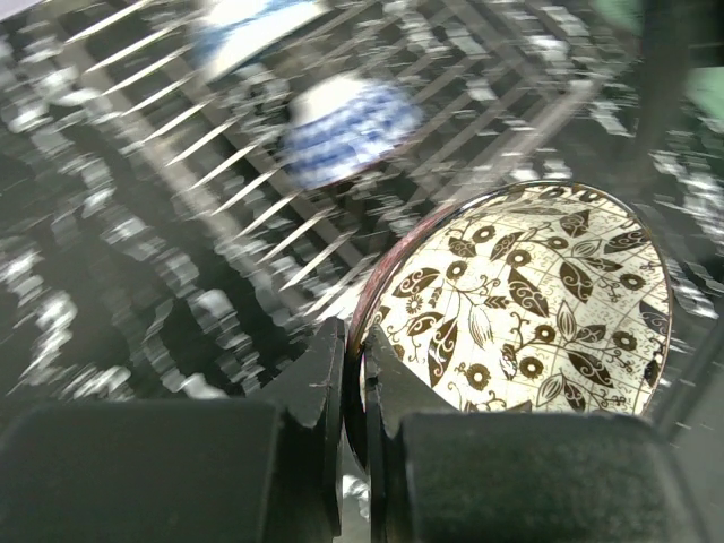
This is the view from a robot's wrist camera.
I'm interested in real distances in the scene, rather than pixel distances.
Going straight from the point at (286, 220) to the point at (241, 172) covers 6.4 centimeters.
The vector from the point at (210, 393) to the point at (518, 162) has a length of 39.1 centimeters.
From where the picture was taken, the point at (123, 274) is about 37.7 centimeters away.
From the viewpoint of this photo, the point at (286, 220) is 41.7 centimeters away.
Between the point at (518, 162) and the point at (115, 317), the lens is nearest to the point at (115, 317).
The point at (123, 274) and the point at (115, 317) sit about 3.7 centimeters from each other.
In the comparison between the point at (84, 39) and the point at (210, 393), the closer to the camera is the point at (210, 393).
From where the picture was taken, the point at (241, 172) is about 42.0 centimeters away.
